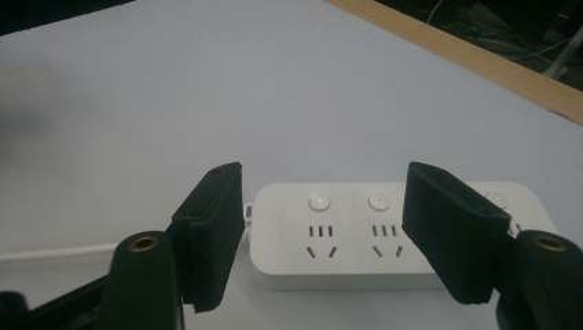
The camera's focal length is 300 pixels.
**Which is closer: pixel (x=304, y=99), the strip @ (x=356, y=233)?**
the strip @ (x=356, y=233)

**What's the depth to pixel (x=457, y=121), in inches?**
12.0 in

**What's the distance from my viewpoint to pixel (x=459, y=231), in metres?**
0.074 m

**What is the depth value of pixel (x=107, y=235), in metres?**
0.227 m

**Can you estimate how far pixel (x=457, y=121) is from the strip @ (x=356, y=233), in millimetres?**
191 mm

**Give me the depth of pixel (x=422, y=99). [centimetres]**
32.5 cm

